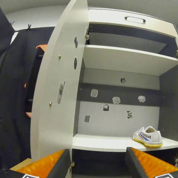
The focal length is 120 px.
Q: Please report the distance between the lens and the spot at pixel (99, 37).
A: The depth is 61 centimetres.
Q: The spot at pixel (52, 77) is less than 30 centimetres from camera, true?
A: Yes.
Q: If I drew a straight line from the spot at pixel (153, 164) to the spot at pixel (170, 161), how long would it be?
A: 52 centimetres or so.
